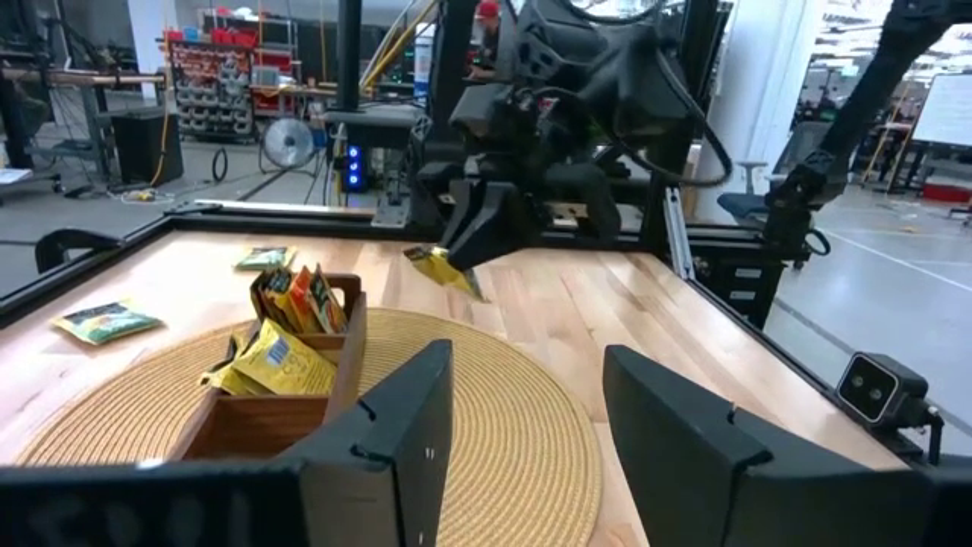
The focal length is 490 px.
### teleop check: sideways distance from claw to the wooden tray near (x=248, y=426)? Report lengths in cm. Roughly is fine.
left: 15 cm

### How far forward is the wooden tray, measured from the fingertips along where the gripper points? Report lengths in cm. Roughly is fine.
14 cm

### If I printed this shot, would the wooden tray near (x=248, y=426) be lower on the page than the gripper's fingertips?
yes

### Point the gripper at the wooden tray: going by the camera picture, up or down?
down

